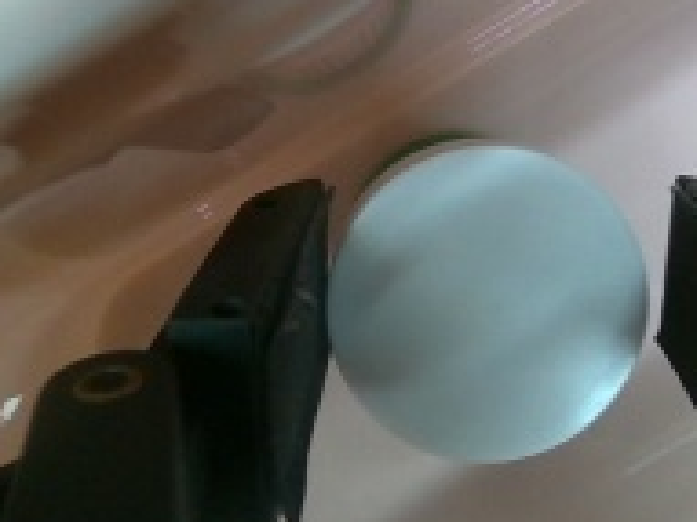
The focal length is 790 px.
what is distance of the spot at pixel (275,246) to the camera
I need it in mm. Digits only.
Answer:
87
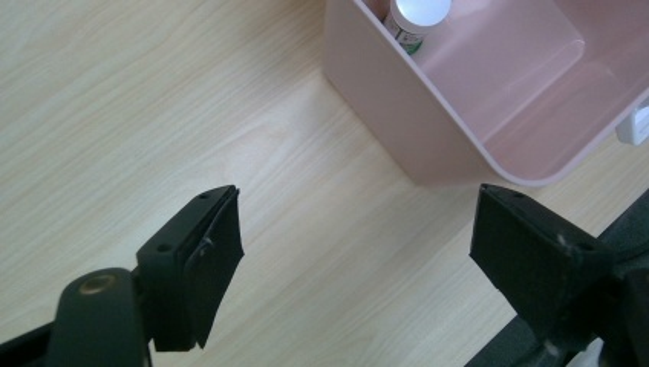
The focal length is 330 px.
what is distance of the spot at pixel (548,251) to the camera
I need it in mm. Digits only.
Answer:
70
